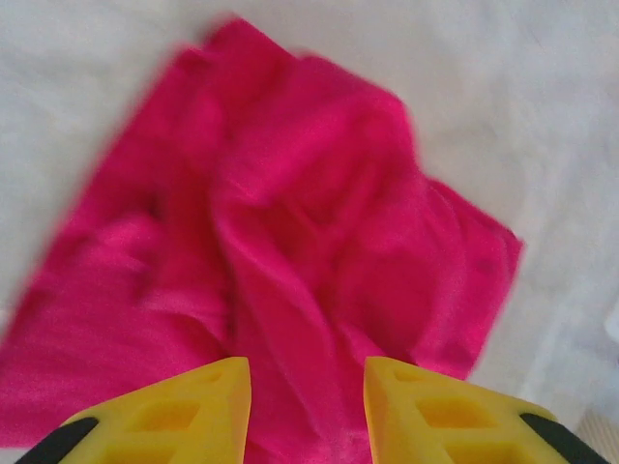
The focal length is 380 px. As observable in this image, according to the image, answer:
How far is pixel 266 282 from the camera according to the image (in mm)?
169

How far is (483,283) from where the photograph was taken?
303 millimetres

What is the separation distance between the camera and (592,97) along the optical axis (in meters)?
0.332

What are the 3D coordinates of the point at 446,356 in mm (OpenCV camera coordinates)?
(115, 99, 304)

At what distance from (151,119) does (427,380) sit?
14.5cm

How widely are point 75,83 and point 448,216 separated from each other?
21.4cm

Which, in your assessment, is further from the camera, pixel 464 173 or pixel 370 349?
pixel 464 173

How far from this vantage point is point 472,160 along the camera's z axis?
27.8 cm

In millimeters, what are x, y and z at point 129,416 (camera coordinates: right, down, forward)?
(-30, 31, 64)

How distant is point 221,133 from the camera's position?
0.559 ft

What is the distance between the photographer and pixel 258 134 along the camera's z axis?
0.165m

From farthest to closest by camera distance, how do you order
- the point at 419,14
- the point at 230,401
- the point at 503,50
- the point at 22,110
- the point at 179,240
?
the point at 503,50, the point at 419,14, the point at 179,240, the point at 22,110, the point at 230,401

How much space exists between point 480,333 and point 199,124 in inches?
11.00

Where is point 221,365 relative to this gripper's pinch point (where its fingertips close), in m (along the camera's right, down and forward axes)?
(-0.019, -0.006, -0.009)

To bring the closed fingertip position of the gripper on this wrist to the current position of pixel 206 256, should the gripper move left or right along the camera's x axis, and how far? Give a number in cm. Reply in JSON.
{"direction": "left", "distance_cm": 4.7}

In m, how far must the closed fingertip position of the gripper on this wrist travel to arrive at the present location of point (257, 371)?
0.109

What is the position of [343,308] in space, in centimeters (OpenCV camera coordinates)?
(2.3, 4.4, 21.9)

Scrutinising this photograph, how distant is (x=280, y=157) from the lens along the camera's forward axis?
166 mm

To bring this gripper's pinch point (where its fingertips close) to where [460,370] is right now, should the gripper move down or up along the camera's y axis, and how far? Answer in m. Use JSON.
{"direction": "down", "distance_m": 0.080}

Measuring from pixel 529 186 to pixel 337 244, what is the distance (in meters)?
0.223

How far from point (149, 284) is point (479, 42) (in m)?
0.246

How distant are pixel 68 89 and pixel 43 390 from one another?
130 millimetres

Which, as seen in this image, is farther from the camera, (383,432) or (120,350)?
(120,350)

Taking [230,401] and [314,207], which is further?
[314,207]

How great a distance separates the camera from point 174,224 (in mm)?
171

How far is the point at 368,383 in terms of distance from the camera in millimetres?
87

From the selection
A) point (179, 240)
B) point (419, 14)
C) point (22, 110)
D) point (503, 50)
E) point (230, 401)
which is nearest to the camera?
point (230, 401)
